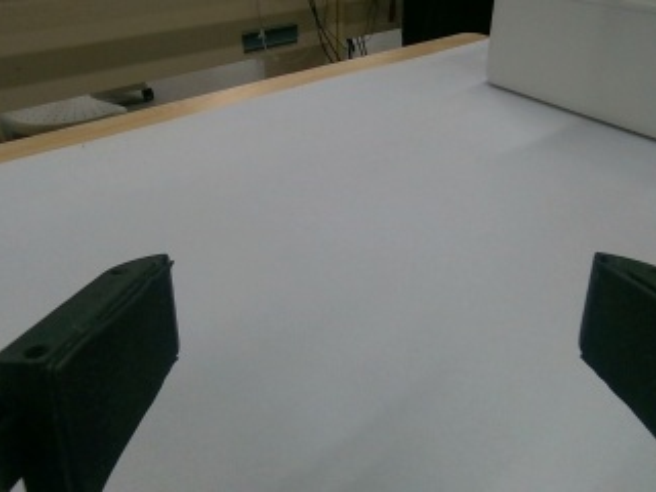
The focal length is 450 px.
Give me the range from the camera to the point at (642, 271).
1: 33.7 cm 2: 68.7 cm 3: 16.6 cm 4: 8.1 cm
4
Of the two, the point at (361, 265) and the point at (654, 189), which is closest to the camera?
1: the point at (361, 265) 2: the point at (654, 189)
1
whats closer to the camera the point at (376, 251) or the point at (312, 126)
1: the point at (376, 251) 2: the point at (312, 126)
1
